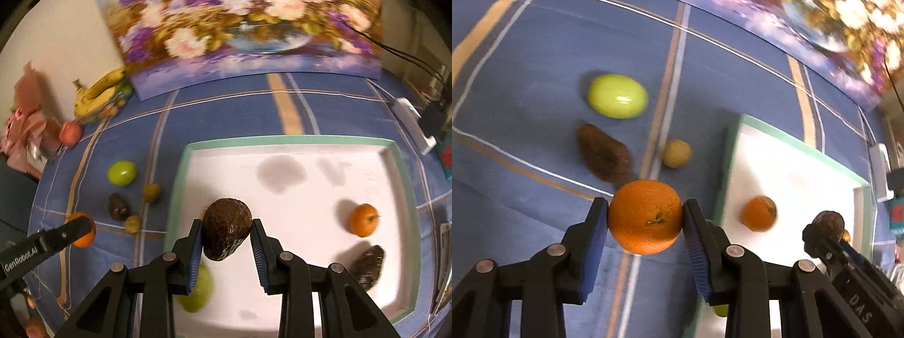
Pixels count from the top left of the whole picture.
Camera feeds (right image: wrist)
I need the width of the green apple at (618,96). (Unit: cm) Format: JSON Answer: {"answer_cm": 3.8}
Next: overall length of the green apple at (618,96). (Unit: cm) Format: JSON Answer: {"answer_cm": 5.4}
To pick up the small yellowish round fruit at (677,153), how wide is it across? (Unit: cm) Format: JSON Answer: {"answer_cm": 2.5}
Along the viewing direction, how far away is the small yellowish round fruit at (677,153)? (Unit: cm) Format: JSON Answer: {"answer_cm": 20.5}
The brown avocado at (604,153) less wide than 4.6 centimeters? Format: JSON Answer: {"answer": true}
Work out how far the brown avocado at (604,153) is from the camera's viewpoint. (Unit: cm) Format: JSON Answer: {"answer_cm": 18.3}
